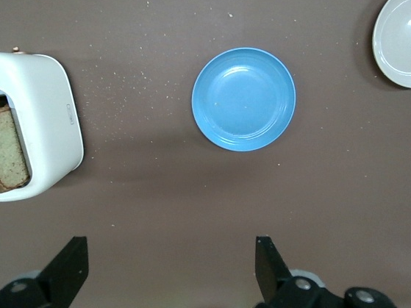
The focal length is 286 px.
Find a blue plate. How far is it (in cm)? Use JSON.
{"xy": [243, 98], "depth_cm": 55.8}
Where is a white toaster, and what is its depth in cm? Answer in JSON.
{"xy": [45, 102], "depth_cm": 44.0}
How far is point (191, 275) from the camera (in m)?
0.65
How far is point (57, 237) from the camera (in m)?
0.62
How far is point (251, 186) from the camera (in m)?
0.60
